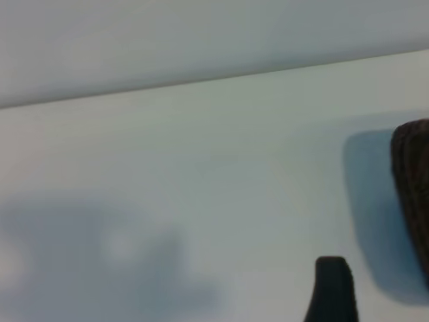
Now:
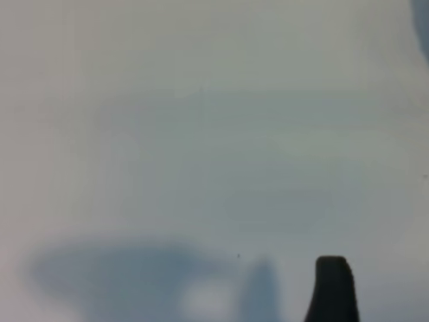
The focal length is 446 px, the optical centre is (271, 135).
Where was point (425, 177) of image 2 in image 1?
out of view
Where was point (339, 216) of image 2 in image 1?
out of view
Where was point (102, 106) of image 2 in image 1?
out of view
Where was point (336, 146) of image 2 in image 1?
out of view
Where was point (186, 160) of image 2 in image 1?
out of view
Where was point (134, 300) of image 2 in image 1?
out of view
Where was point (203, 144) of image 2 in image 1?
out of view
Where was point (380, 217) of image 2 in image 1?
out of view
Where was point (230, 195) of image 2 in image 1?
out of view
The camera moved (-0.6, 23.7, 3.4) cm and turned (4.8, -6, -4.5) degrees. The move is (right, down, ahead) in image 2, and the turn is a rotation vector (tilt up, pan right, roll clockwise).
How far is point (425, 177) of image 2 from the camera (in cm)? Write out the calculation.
In image 1: out of view, so can't triangulate
Depth: about 31.2 cm
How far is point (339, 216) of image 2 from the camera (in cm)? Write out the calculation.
In image 1: out of view, so can't triangulate
Depth: about 29.7 cm
